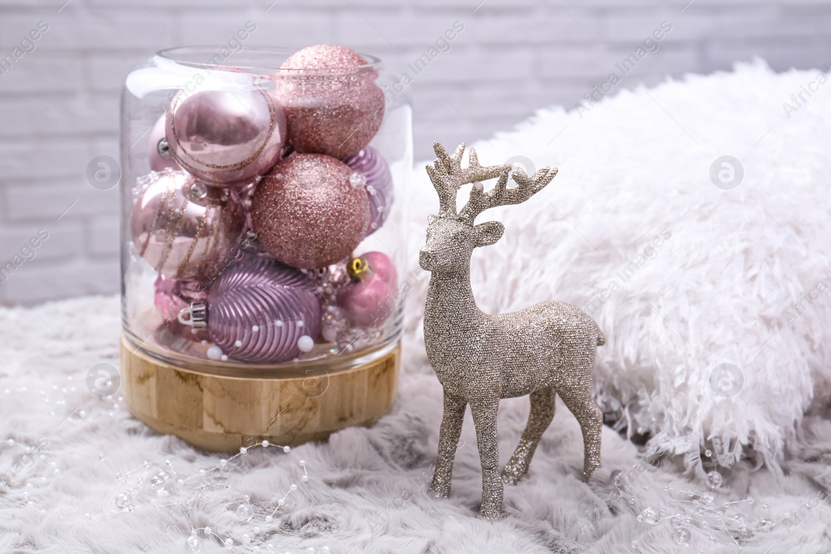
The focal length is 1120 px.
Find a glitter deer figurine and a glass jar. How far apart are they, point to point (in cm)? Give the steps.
Glitter deer figurine: at (502, 338), depth ≈ 53.2 cm
Glass jar: at (263, 210), depth ≈ 57.4 cm
Offset in the image plane ≈ 13.5 cm
Depth offset = 57.4 - 53.2 = 4.2 cm
Straight-line distance = sqrt(offset in the image plane^2 + depth offset^2) = sqrt(13.5^2 + 4.2^2) = 14.1 cm
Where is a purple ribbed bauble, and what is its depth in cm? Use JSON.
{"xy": [263, 311], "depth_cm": 57.2}
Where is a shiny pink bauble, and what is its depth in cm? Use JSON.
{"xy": [226, 134], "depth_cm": 55.3}
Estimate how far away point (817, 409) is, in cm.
63.9
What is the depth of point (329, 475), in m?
0.570
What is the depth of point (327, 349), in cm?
60.9
